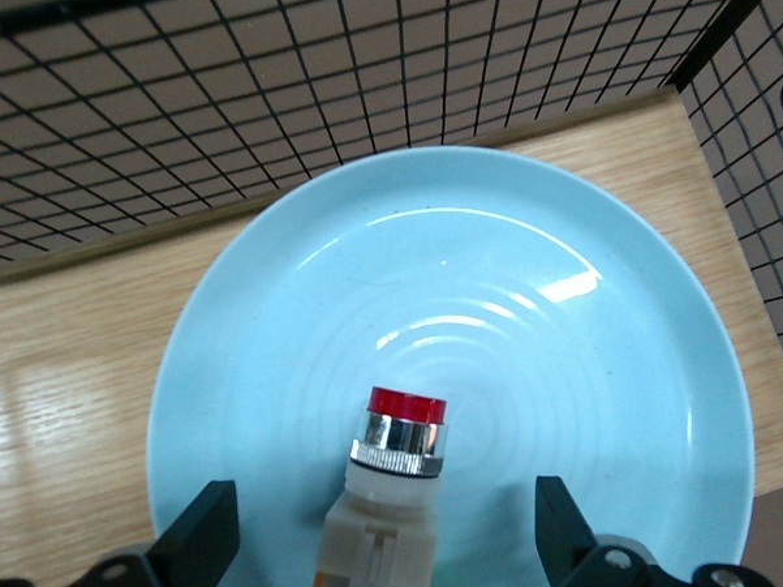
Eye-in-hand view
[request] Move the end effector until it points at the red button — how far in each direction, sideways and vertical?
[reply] Right 0 cm and up 3 cm
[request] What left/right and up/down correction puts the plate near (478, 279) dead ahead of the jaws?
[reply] Right 3 cm and up 7 cm
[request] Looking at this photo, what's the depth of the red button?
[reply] 15 cm
